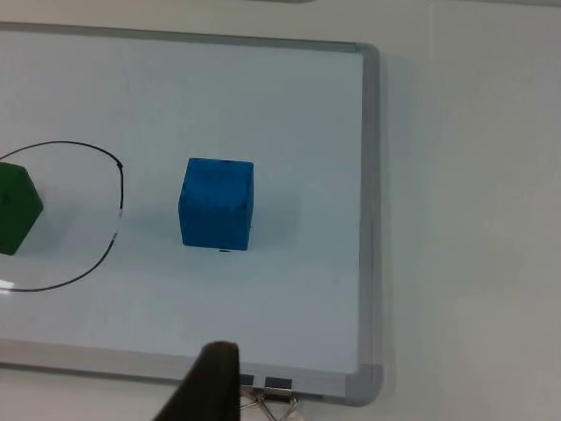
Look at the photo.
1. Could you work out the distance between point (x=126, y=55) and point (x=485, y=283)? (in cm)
They're about 41.4 centimeters apart.
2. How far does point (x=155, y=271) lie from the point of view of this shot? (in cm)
About 45.1 centimeters from the camera.
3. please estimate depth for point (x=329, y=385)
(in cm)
39.5 centimeters.
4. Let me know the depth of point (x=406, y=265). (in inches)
18.3 inches, roughly.
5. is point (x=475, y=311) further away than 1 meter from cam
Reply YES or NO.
NO.
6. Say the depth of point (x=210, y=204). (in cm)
42.6 centimeters, roughly.
